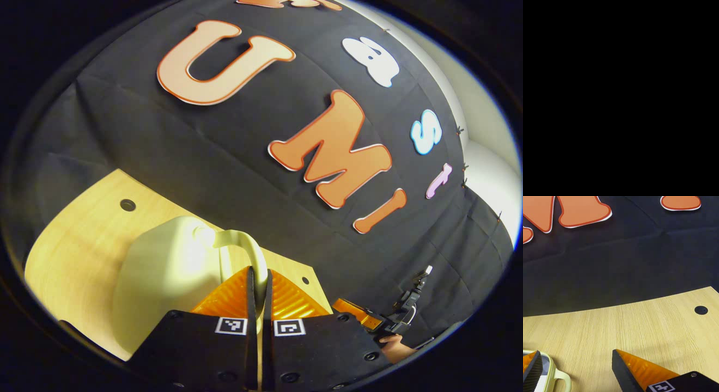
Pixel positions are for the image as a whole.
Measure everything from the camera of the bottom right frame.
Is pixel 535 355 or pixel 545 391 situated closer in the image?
pixel 535 355

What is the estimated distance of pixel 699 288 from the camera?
606mm

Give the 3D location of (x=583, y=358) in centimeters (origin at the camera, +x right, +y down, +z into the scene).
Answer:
(-10.2, 22.6, 41.8)

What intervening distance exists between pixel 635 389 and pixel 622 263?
433 millimetres

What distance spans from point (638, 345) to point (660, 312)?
0.586 ft

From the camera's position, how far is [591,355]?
0.42m

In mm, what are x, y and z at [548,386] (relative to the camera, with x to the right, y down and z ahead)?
(-147, 257, 265)

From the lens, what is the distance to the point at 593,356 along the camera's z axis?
42.0 centimetres

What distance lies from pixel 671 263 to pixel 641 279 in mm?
124

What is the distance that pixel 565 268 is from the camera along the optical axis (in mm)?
461

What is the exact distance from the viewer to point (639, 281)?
53.6 centimetres

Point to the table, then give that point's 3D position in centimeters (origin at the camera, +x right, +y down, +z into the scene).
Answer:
(655,335), at (11.9, 14.8, 46.1)

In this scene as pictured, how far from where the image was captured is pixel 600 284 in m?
0.53

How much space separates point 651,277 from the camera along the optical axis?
530mm

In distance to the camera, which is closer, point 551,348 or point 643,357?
point 643,357

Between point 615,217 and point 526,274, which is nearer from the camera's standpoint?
point 615,217

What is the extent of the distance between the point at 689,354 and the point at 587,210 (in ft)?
1.74

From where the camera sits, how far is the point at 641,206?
0.36 metres
